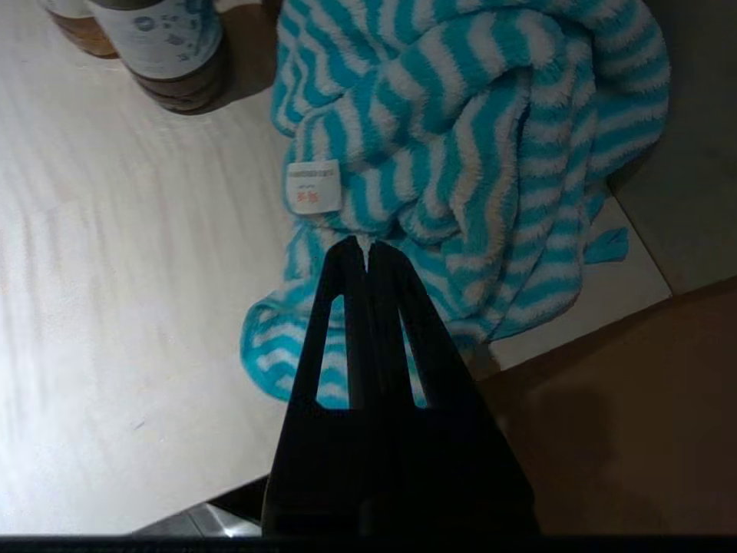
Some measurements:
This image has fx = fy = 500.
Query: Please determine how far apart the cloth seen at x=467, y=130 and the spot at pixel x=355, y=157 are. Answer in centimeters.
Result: 5.1 cm.
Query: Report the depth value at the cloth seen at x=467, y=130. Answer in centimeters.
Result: 20.7 cm.
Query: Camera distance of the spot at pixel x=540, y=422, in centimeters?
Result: 29.0 cm.
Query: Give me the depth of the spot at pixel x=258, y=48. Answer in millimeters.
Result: 332 mm.
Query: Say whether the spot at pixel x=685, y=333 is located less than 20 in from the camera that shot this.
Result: Yes.
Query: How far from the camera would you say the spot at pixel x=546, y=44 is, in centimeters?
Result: 18.9 cm.
